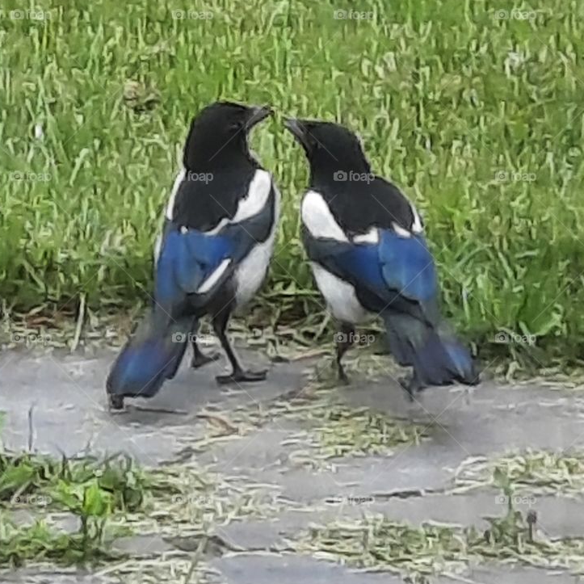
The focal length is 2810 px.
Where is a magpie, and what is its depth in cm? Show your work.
Pixel: (204, 252)
Endpoints: (150, 397), (252, 107)
Size in pixels = √((252 - 150)² + (397 - 107)²) = 307 px
Real size ≈ 27.0 cm
Depth = focal length · real size / size in pixels = 2810 · 27.0 / 307 = 247.1 cm
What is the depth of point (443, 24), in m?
2.541
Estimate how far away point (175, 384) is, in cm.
246.7
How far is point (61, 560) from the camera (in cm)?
240.4
